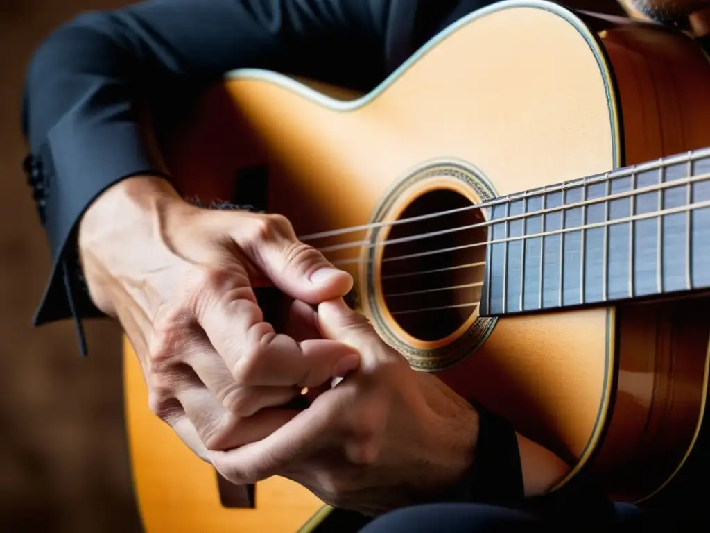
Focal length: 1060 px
When you look at this picture and think about how far things are from the camera, which would you say is nearer, the surface at <439, 93> or the fret wire @ <688, 227>? Use a full sentence.
Comparing the surface at <439, 93> and the fret wire @ <688, 227>, the smaller distance from the camera belongs to the fret wire @ <688, 227>.
Need depth of the surface at <534, 14> from the camera. Use a full sentence.
The range from the camera to the surface at <534, 14> is 54.0 centimetres.
need distance the fret wire @ <688, 227> to the surface at <439, 93>
Use a full sentence.
The real-world distance between the fret wire @ <688, 227> and the surface at <439, 93> is approximately 19.0 centimetres.
What depth does the camera see the surface at <523, 291> at? Use a full sentence.
The distance between the camera and the surface at <523, 291> comes out to 50.3 centimetres.
Camera distance of the surface at <570, 210>? Use a full sentence.
The surface at <570, 210> appears at a camera distance of 48.4 centimetres.
